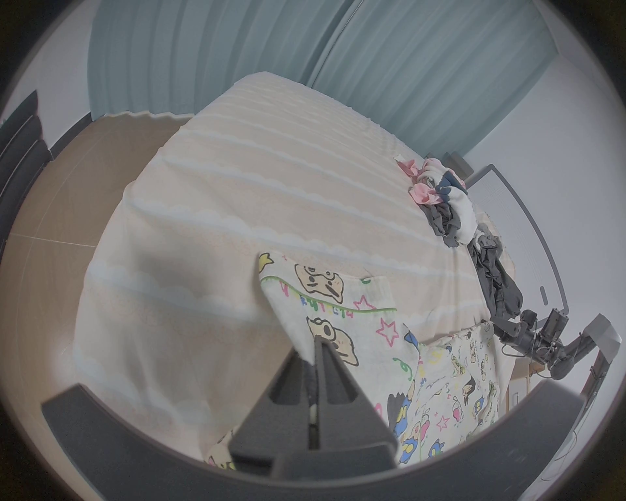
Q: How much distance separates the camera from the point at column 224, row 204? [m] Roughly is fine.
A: 0.16 meters.
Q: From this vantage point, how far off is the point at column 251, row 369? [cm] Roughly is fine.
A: 10 centimeters.
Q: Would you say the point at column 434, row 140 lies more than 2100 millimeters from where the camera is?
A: Nope.
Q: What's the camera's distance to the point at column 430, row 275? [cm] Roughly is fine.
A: 26 centimeters.
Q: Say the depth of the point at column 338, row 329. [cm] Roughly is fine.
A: 12 centimeters.
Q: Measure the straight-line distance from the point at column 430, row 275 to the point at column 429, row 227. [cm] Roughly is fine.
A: 17 centimeters.
